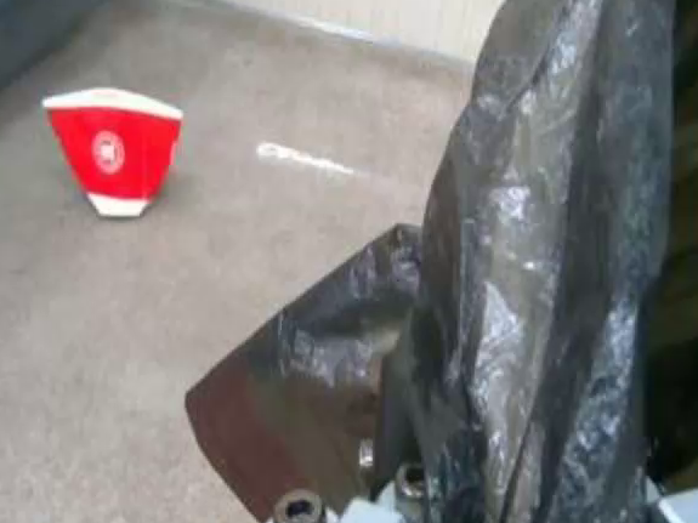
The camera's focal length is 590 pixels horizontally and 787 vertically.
[request] does pixel [419, 106] sit closer to the lens than pixel [12, 40] does
[reply] no
[request] Say the depth of pixel [276, 69].
[reply] roughly 44.0 in
[request] Depth estimate for pixel [397, 182], please.
[reply] roughly 36.3 in
[request] Tell me the distance from the viewpoint to pixel [105, 219].
[reply] roughly 29.9 in
[request] how far is pixel [397, 182] from pixel [234, 307] in real life
[reply] roughly 13.3 in
